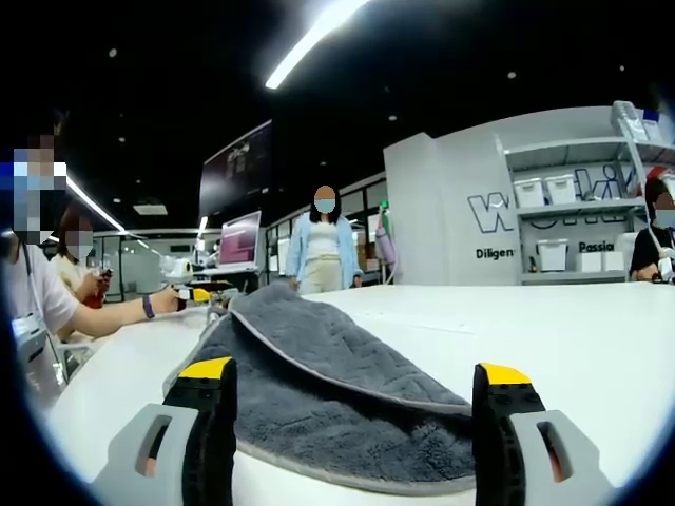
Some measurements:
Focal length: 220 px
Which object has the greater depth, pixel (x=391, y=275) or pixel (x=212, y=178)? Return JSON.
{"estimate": "pixel (x=391, y=275)"}
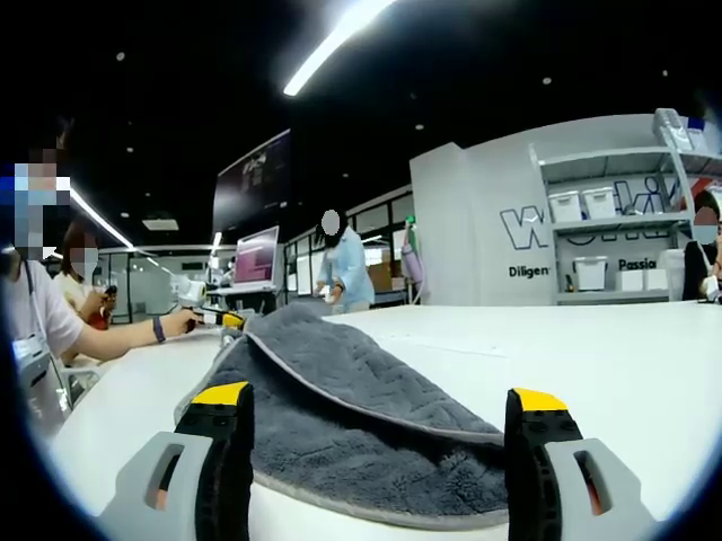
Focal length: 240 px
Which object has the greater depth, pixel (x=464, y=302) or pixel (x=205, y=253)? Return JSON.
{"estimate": "pixel (x=205, y=253)"}
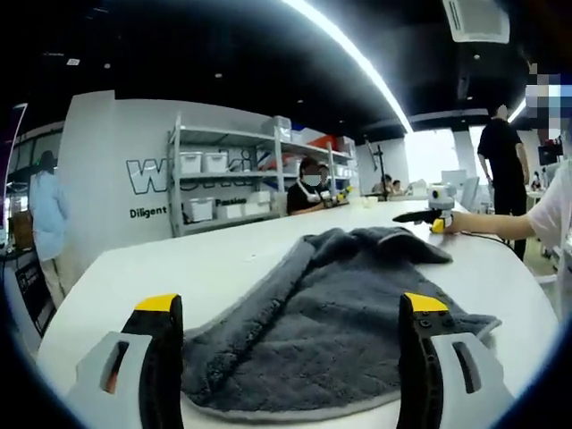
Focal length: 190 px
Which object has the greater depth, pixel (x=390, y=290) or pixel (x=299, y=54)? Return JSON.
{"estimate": "pixel (x=299, y=54)"}
